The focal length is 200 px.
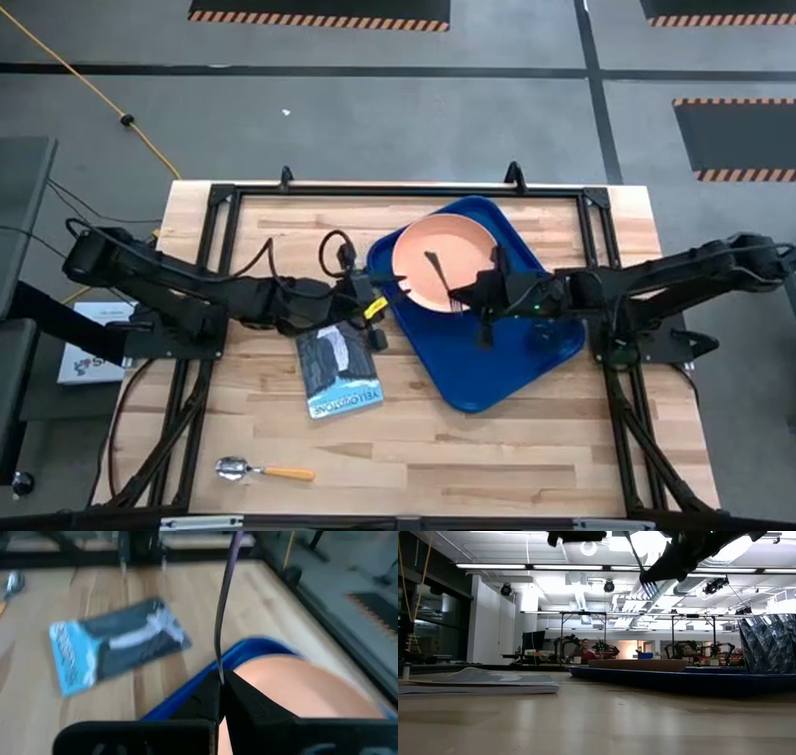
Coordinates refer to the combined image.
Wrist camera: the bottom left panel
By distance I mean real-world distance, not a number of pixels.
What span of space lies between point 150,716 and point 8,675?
9.25 inches

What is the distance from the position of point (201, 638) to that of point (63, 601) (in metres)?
0.31

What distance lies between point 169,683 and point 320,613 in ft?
1.26

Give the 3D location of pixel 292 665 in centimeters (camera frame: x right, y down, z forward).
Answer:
(15.2, 3.8, 34.1)

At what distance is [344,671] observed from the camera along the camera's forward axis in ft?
1.24

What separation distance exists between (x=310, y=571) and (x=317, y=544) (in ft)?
3.40

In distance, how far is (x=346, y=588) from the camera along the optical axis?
2338 mm

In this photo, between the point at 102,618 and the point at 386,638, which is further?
the point at 386,638

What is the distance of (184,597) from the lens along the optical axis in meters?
0.48

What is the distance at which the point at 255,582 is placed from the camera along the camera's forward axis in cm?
56.0

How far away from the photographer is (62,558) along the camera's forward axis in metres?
0.51

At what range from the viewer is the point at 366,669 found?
37.1cm

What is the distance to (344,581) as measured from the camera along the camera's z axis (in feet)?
8.00

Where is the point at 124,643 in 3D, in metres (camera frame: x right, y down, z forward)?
(-0.143, 0.000, 0.365)

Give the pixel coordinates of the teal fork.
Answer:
(223,606)

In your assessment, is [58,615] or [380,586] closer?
[58,615]

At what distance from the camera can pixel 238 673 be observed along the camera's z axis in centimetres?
31.8

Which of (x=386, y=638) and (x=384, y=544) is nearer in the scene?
(x=386, y=638)
